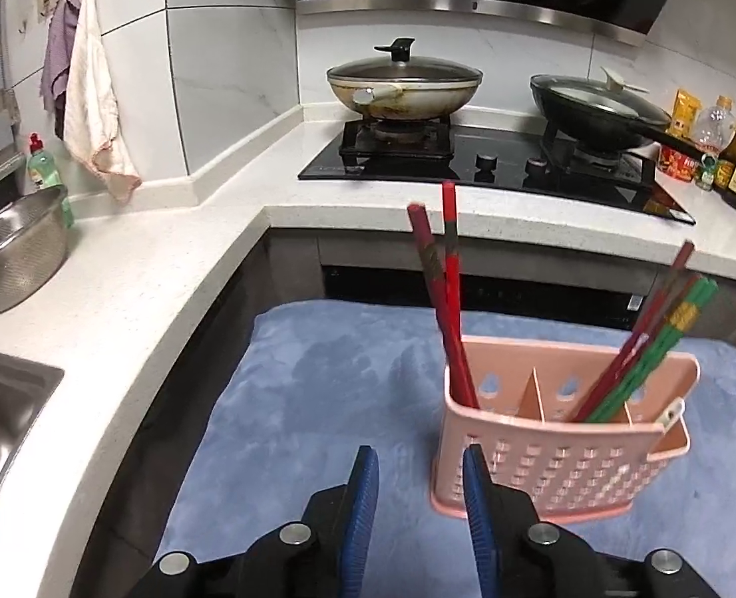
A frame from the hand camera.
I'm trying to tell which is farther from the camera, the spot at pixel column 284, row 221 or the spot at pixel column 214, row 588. spot at pixel column 284, row 221
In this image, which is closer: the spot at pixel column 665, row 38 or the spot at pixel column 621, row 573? spot at pixel column 621, row 573
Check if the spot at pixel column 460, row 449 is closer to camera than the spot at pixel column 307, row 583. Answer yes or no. No
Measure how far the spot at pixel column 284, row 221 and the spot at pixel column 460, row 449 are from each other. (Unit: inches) 20.1
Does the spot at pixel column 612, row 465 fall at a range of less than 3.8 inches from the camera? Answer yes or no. No
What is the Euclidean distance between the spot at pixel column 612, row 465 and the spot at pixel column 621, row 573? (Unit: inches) 7.9
